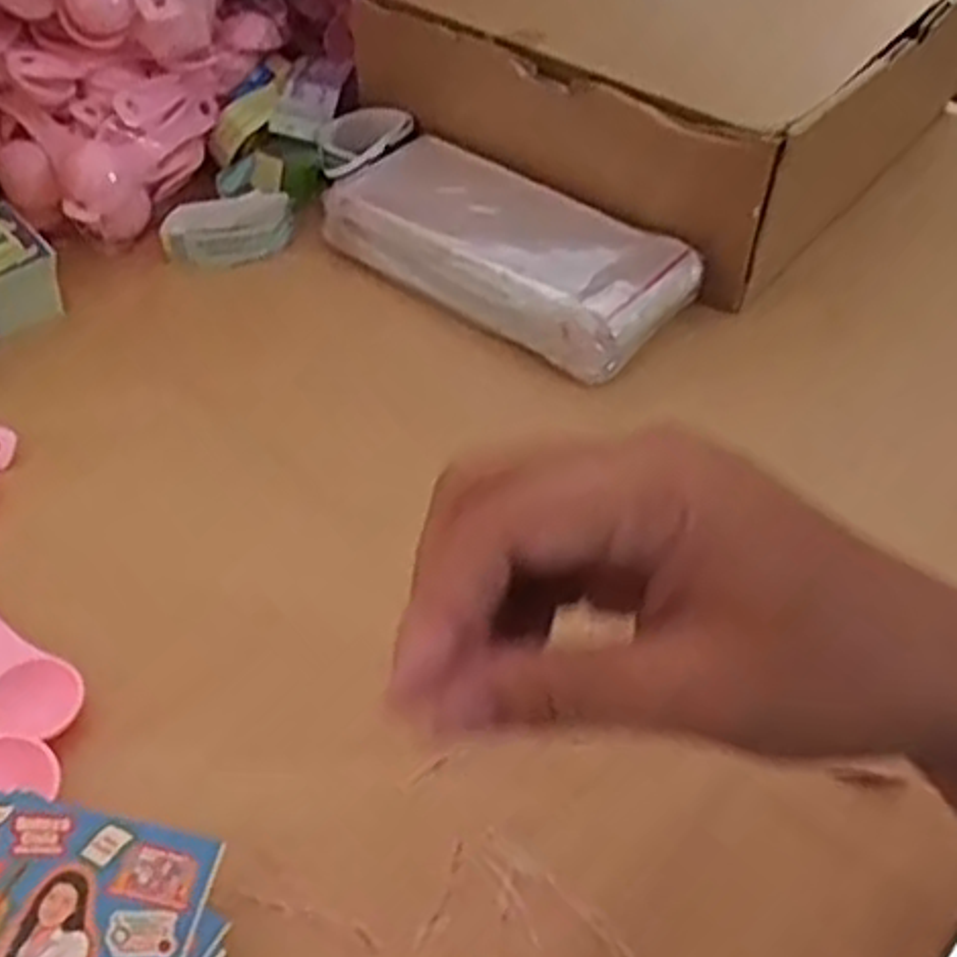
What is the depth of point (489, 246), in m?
0.57
